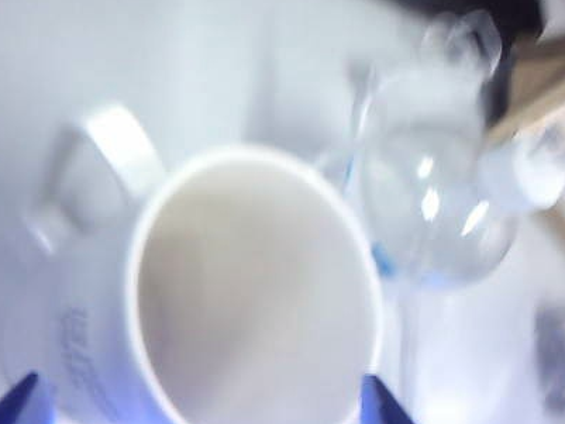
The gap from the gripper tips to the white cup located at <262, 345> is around 11.5 centimeters.
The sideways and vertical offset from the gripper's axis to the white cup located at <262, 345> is 0.8 centimeters right and 8.1 centimeters down.
